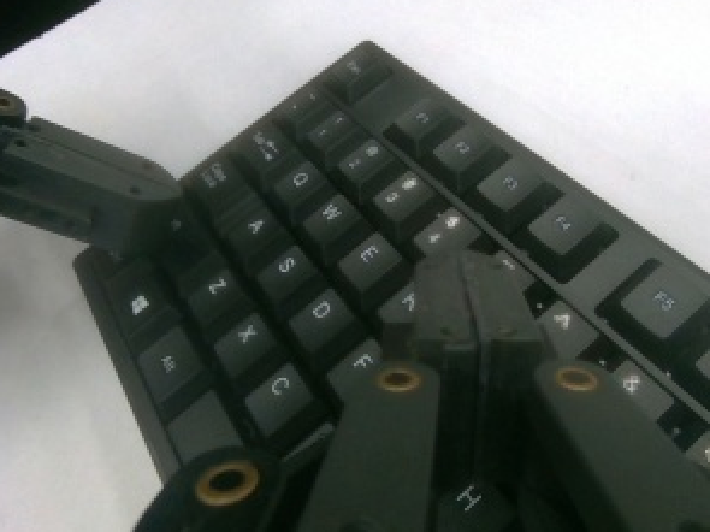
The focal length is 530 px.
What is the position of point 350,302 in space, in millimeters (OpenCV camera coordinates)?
(-1, 9, 138)

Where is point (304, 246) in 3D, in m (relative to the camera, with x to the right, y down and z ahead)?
(-0.014, -0.006, 0.154)

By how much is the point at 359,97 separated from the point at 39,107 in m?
0.179

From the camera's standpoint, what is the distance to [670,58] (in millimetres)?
167

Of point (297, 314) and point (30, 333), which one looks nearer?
point (297, 314)

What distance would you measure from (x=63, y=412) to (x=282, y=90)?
0.461 feet

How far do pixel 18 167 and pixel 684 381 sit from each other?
161 mm

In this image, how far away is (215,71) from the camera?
24.1 cm

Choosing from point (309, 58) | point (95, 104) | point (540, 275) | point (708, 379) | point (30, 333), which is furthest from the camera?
point (95, 104)

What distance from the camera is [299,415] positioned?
0.408 feet

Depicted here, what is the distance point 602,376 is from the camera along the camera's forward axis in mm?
65

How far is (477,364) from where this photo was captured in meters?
0.072

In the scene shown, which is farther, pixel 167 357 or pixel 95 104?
pixel 95 104

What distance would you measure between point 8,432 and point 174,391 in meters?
0.071

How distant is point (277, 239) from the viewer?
0.501 ft

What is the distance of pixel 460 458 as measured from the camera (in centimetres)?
7.6

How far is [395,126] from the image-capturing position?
158mm

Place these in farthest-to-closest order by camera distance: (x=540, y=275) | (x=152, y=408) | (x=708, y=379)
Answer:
(x=152, y=408) > (x=540, y=275) > (x=708, y=379)

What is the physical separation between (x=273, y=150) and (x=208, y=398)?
80 millimetres

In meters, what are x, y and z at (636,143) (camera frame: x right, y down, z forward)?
(0.088, -0.038, 0.154)

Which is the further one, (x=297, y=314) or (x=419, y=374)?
(x=297, y=314)

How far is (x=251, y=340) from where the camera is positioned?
13.8 cm

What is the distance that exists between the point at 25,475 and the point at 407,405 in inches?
5.88
